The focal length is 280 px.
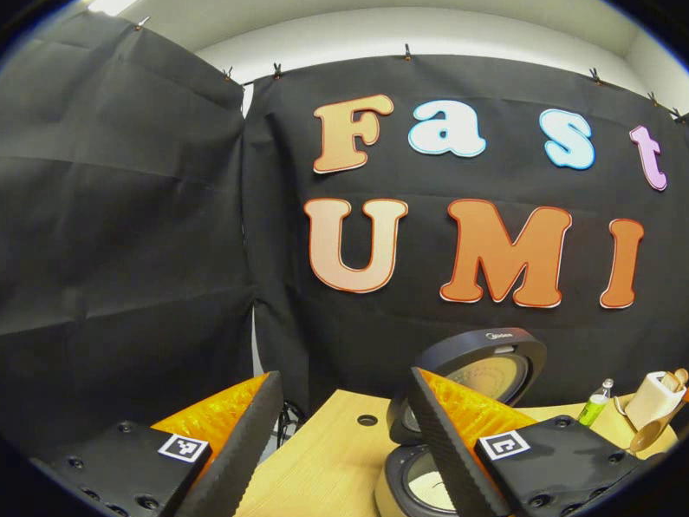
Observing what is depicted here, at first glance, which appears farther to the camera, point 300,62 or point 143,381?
point 300,62

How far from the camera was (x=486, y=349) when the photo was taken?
0.890 ft

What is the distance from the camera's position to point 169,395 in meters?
0.60

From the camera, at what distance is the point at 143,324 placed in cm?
56.1

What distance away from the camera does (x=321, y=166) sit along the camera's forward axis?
871 mm

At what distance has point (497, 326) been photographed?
0.69 metres

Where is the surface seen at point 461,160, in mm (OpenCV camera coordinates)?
(344, -326, 714)

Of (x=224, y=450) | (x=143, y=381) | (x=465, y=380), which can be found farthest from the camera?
(x=143, y=381)

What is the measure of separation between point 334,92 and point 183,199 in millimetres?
692

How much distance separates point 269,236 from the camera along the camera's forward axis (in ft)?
3.31

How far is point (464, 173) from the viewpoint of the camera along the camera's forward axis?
710 mm

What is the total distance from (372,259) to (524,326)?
517 mm

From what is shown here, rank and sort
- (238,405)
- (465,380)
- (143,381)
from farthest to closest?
(143,381) → (465,380) → (238,405)

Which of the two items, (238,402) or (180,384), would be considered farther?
(180,384)

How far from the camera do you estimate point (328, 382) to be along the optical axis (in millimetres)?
1012

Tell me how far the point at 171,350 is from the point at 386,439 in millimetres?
648

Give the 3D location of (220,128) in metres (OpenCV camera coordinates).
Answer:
(-0.465, -0.554, 0.861)

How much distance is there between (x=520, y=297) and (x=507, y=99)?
0.71 m

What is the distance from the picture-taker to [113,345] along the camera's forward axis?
0.46m

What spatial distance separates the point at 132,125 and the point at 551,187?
119.1 cm

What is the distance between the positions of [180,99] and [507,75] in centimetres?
111.1

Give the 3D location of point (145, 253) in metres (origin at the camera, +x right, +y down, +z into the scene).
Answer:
(-0.521, -0.013, 0.589)

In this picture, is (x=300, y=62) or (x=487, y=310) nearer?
(x=487, y=310)
